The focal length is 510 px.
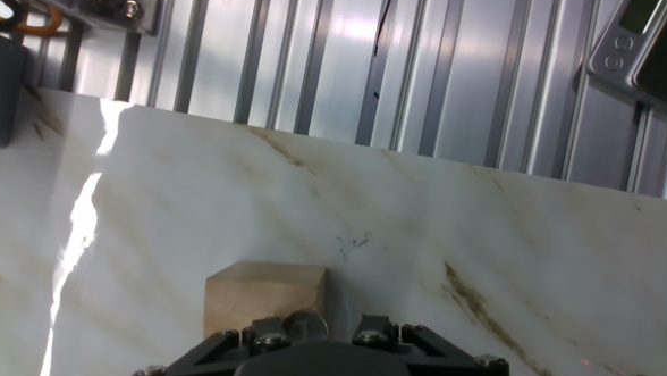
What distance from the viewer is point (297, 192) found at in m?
0.32

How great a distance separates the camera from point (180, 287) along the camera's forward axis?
0.33 m

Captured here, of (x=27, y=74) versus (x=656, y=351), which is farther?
(x=27, y=74)

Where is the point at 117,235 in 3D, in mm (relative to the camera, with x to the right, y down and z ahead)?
(-140, 31, 334)

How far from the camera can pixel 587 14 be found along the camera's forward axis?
1.023ft

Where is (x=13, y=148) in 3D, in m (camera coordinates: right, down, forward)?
(-0.212, -0.026, 0.339)

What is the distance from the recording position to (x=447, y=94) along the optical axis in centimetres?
31.9

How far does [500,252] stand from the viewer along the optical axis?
0.31 m

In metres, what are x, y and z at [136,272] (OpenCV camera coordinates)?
(-0.127, 0.054, 0.332)

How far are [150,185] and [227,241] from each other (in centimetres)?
6.2

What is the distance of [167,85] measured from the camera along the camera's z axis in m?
0.33

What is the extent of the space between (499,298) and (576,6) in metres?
0.18

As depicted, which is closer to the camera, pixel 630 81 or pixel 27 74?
pixel 630 81

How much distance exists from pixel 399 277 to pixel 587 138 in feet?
0.46

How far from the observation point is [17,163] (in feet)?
1.11

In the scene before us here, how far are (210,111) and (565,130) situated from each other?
22.1 cm

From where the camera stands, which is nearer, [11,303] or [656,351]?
[656,351]

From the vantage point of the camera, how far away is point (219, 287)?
26.6 cm

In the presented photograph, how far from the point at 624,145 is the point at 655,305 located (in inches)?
3.76

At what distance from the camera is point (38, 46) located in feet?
1.11

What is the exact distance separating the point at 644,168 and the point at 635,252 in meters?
0.05
